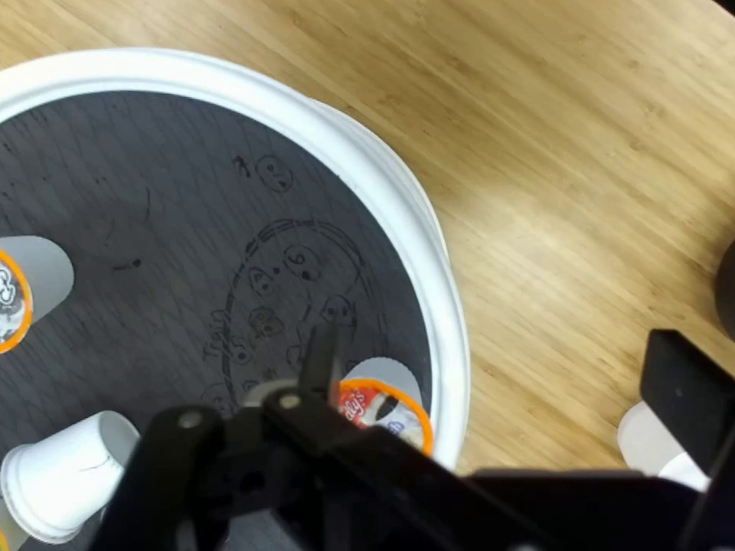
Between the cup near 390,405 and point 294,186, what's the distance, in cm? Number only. 10.4
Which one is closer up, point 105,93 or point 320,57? point 105,93
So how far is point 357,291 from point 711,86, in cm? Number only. 31.1
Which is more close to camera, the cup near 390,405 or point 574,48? cup near 390,405
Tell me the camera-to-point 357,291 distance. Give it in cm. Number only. 25.8
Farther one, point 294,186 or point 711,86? point 711,86
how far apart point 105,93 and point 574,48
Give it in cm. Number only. 30.6
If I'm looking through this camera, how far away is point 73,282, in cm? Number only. 27.0
